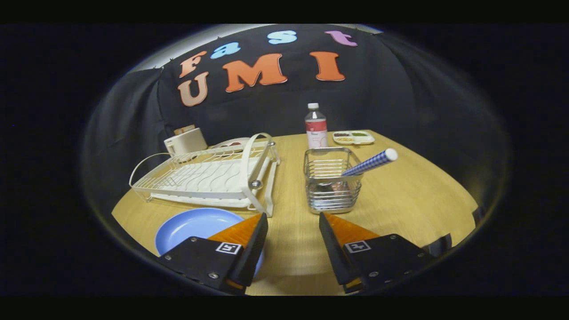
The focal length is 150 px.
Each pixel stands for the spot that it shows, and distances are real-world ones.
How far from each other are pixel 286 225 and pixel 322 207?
6.9 cm

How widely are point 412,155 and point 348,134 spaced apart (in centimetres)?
28.6

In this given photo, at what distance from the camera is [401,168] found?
304 mm

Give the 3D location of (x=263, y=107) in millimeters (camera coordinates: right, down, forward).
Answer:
(-124, -334, 669)

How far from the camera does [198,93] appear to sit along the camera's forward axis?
640 mm

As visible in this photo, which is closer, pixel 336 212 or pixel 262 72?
pixel 336 212

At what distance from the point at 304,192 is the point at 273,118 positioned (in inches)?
21.02

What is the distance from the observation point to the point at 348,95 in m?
0.605

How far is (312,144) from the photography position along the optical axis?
426mm

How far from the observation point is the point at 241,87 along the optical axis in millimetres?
616

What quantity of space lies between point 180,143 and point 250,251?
25.40 inches

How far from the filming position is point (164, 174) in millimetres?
444

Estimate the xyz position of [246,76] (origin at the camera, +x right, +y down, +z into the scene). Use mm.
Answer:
(-210, -517, 581)

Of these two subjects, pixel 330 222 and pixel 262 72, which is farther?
pixel 262 72

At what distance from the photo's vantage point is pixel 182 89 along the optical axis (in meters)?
0.619

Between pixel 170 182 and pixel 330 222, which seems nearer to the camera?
pixel 330 222

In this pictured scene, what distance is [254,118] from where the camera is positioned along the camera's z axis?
70.0cm

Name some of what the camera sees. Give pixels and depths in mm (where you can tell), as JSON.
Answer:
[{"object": "blue checked handle", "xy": [371, 162]}, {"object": "basket", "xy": [331, 187]}, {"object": "plate", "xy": [194, 226], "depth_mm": 207}]
